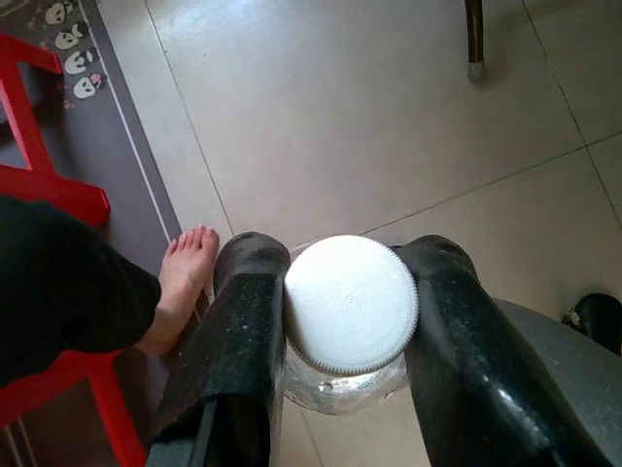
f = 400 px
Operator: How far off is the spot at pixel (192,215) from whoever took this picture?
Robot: about 0.700 metres
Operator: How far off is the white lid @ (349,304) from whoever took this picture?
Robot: about 0.077 metres
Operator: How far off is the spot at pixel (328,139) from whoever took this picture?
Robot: about 0.666 metres
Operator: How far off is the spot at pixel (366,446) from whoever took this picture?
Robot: about 0.633 metres
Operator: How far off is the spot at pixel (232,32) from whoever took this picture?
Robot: about 0.693 metres
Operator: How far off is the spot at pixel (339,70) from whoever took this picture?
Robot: about 0.663 metres
